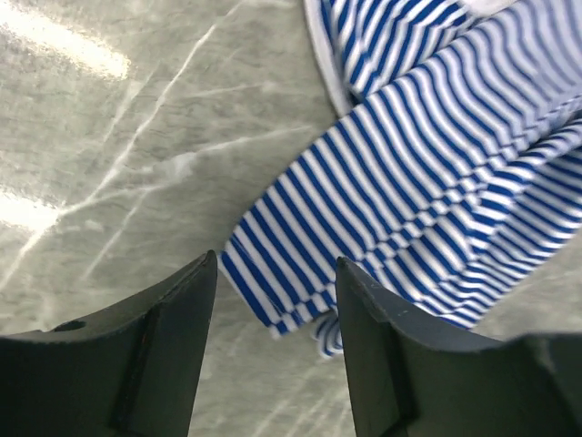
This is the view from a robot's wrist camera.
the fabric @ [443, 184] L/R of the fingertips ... right
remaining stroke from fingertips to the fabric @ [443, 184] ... 70 millimeters
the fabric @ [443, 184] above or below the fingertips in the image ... above
